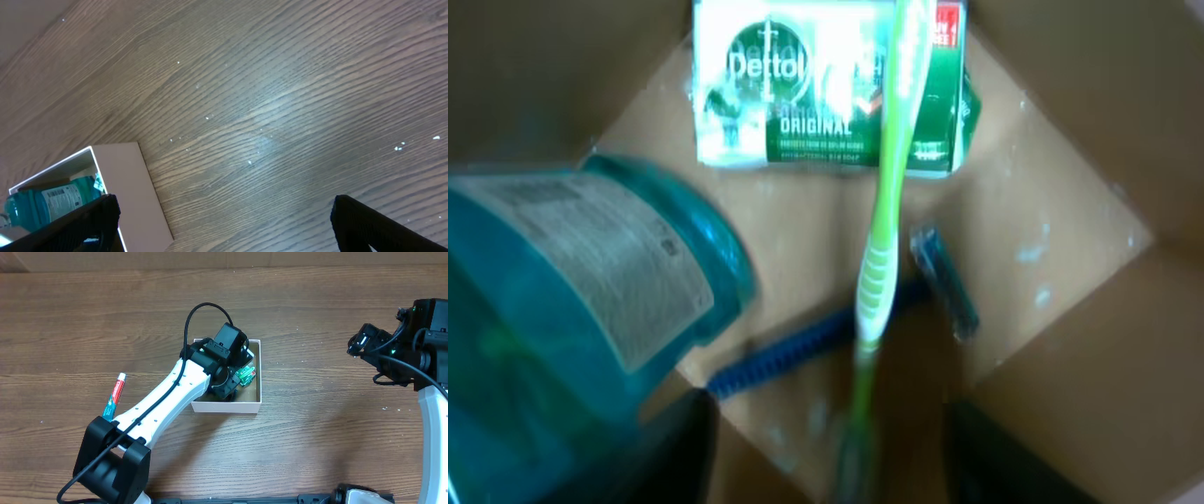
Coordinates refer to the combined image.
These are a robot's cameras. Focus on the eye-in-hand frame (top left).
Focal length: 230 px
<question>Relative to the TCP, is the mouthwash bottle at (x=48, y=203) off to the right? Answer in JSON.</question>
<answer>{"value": false}</answer>
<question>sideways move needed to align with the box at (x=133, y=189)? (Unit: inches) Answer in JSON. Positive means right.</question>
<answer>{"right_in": -5.5}</answer>
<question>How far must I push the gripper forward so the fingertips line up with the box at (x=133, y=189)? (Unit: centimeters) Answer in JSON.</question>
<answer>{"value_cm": 20.6}</answer>
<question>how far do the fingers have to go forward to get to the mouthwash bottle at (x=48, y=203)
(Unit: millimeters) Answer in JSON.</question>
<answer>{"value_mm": 192}</answer>
